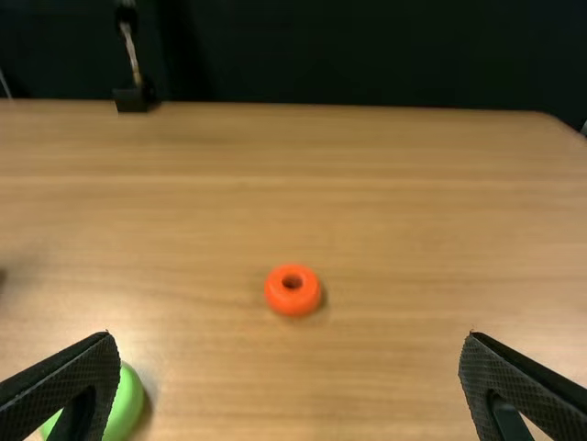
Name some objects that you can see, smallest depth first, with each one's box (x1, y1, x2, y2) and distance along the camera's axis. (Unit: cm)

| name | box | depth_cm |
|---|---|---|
| green ball | [40, 362, 144, 441] | 20.2 |
| orange ring | [264, 265, 321, 316] | 28.3 |
| black clamp | [113, 0, 156, 113] | 54.5 |

